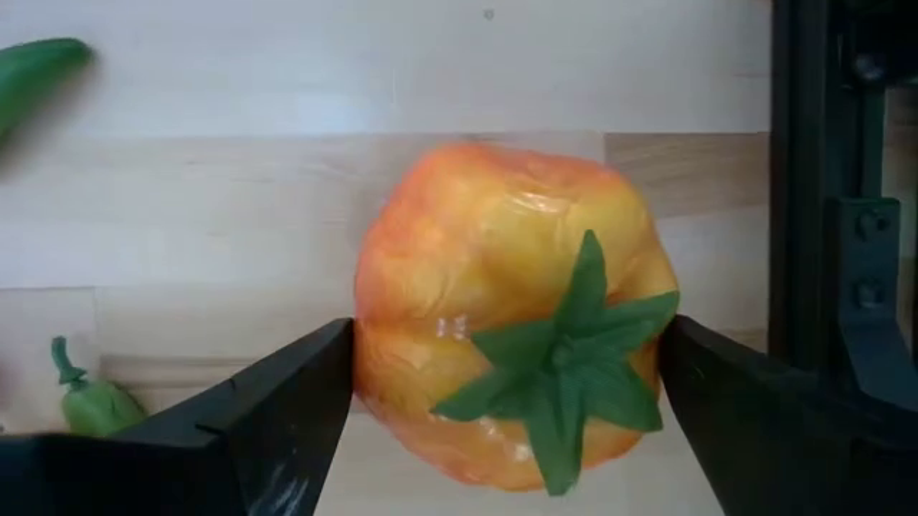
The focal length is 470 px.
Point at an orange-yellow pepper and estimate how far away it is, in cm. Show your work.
Pixel: (501, 310)
Opposite edges: (490, 484), (536, 152)
Span in the image = √((536 - 490)² + (484 - 152)²) = 335 px
Actual span ≈ 7.2 cm
Distance from the camera = focal length · actual span / span in the image = 470 · 7.2 / 335 = 10.1 cm
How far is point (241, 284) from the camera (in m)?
0.139
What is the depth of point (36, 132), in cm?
13.0
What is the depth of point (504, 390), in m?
0.092
